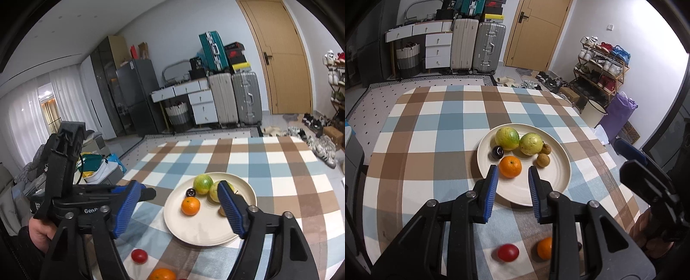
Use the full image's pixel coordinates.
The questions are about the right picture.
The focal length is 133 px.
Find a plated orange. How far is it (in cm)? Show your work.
Pixel: (510, 170)
Edge pixels: (508, 155), (512, 178)
Span in pixels = sqrt((512 - 508)**2 + (178 - 155)**2) = 23 px
Physical span ~ 4.4 cm
Depth = focal length * physical span / span in pixels = 133 * 4.4 / 23 = 25.4 cm
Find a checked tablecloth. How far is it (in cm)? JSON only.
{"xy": [431, 140], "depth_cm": 26.7}
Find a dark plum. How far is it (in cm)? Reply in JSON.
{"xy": [497, 151], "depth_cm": 26.0}
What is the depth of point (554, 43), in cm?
216.6
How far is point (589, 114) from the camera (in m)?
1.241
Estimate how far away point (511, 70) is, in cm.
220.2
